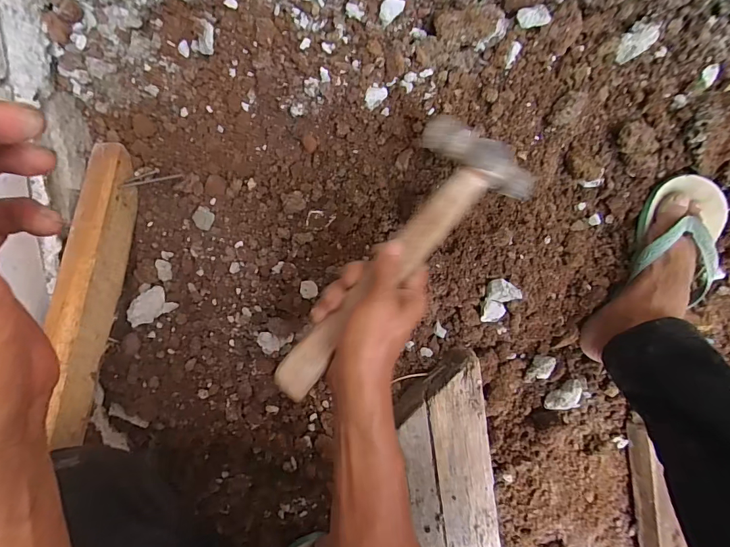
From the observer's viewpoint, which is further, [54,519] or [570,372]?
[570,372]

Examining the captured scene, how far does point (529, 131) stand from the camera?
0.46 metres

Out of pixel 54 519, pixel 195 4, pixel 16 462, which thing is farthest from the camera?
pixel 195 4

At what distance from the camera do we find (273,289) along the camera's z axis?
0.45m

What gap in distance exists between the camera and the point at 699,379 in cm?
37.3

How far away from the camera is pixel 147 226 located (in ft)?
1.62

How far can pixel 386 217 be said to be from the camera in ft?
1.58

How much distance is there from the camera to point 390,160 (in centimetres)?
46.6

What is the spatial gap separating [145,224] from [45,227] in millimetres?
351

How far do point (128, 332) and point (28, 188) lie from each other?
0.18 metres

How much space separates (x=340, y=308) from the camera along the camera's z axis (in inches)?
12.91

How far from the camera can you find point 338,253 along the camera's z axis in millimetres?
460

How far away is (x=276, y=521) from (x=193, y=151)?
49.8 cm

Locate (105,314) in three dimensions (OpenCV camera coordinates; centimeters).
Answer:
(-27.7, 4.4, 41.0)

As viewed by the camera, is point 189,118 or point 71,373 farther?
point 189,118

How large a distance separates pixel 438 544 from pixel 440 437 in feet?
0.46

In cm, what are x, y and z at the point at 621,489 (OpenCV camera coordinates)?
(40.9, 34.4, 61.2)

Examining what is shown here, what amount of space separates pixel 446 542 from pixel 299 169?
1.659ft

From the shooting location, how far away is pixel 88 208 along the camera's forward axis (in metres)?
0.43

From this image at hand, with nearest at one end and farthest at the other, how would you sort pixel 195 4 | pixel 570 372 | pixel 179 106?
pixel 195 4, pixel 179 106, pixel 570 372

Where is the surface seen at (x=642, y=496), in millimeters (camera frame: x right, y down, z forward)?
(426, 342, 589)

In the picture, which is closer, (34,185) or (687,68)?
(34,185)

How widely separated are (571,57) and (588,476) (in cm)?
58.5
